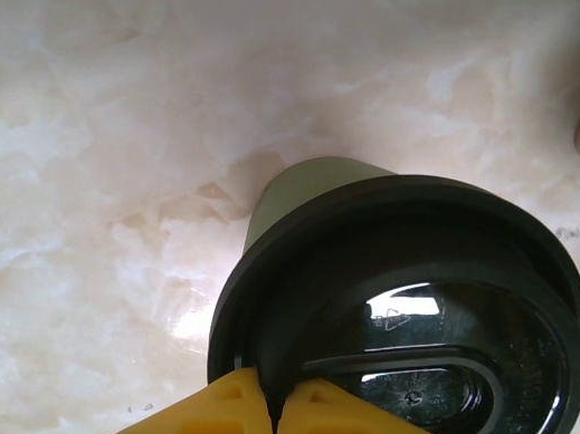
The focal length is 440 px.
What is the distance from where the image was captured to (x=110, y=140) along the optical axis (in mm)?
181

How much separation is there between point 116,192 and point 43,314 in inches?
2.77

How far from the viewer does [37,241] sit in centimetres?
18.9

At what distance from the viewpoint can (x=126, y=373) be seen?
0.214 m

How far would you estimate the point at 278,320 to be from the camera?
8.2 cm

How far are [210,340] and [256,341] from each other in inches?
0.45

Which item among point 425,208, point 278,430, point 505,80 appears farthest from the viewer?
point 505,80

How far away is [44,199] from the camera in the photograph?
18.4cm

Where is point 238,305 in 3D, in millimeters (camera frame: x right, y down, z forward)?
(-10, 18, 88)

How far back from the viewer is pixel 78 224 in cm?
18.9

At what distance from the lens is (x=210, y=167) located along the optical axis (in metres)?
0.191

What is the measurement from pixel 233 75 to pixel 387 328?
13.1 cm

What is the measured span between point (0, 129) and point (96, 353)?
110 mm

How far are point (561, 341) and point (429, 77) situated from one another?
13.4 centimetres

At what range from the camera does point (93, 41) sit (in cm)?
17.0

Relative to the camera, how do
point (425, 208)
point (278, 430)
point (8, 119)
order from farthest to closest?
1. point (8, 119)
2. point (425, 208)
3. point (278, 430)

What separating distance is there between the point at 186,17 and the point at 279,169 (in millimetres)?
71

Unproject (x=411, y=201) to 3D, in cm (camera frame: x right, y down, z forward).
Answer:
(2.4, -0.3, 8.8)

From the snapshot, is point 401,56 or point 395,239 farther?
point 401,56

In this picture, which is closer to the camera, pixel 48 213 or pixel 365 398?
pixel 365 398

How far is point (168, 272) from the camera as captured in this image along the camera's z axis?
0.662 ft

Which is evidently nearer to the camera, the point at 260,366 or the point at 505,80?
the point at 260,366

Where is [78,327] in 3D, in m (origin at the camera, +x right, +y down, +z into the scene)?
(-0.101, 0.053, 0.203)
